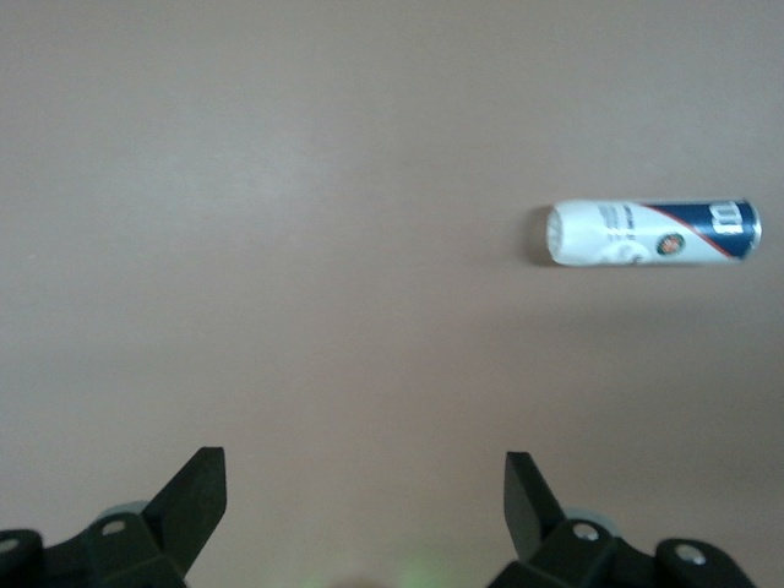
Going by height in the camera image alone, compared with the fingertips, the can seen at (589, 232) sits higher.
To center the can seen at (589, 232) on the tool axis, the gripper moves 0.22 m to the right and 0.10 m up.
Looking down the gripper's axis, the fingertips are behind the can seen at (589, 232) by 0.37 m.
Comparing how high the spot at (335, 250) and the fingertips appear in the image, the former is higher.
